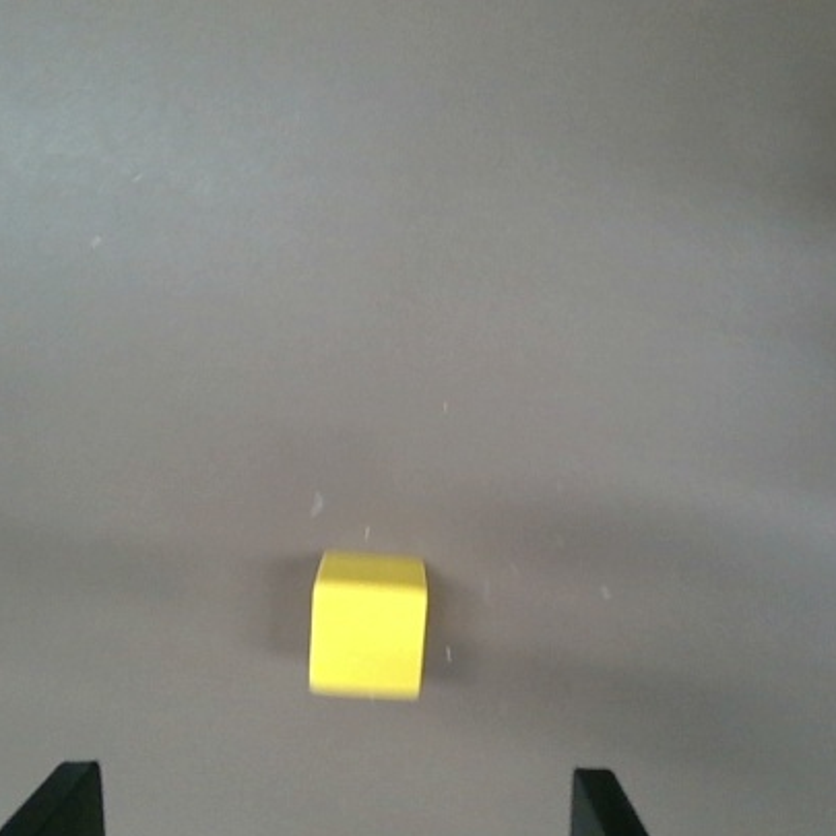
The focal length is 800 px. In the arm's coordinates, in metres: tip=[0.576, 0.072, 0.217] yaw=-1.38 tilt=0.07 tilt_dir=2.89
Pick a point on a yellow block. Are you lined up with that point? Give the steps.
Yellow block: at (368, 624)
Going straight down, the gripper lands at: (383, 536)
Offset right in the picture ≈ -0.005 m
Offset up in the picture ≈ -0.028 m
Picture right, in the arm's axes = (cos(yaw), sin(yaw)) = (cos(-1.38), sin(-1.38)) = (0.190, -0.982)
Picture up, in the arm's axes = (-sin(yaw), cos(yaw)) = (0.982, 0.190)
Move = offset right * picture right + offset up * picture up = -0.005 * (0.190, -0.982) + (-0.028) * (0.982, 0.190) = (-0.028, 0.000) m
Goal = tip + move = (0.576, 0.072) + (-0.028, 0.000) = (0.548, 0.072) m
Distance to move = sqrt((-0.028)^2 + 0.000^2) = 0.028 m
Lined up (within 0.02 m)? 0.028 >= 0.02, so no
